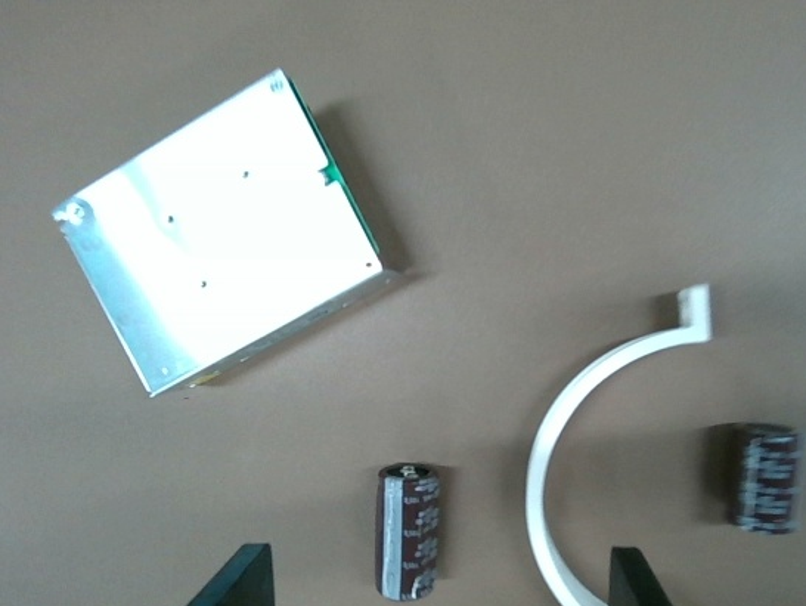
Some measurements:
Taking its longest dimension, the electrolytic capacitor at pixel (409, 531) measures about 6.6 centimeters.
Seen from the camera, the electrolytic capacitor at pixel (409, 531) lies at a depth of 27.5 centimeters.
The span of the electrolytic capacitor at pixel (409, 531) from edge to edge is 3.2 centimeters.
